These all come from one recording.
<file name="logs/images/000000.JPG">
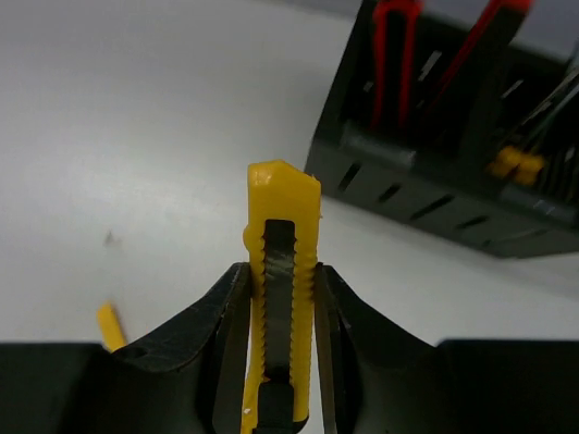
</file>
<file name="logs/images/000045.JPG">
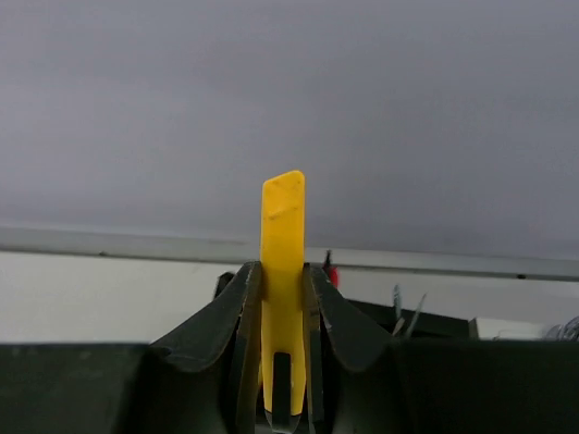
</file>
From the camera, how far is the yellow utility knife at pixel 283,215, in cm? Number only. 13.1
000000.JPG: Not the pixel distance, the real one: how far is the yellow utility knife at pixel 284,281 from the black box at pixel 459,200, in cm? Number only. 16.1
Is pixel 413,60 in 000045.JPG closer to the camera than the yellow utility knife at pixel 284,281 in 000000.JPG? no
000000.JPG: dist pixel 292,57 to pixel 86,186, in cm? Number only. 22.3
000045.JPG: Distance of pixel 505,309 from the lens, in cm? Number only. 46.6
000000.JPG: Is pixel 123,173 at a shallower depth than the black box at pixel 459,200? no
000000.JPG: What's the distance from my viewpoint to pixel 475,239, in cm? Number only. 33.9
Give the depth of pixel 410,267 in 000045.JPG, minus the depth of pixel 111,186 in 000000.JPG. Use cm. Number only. 11.8
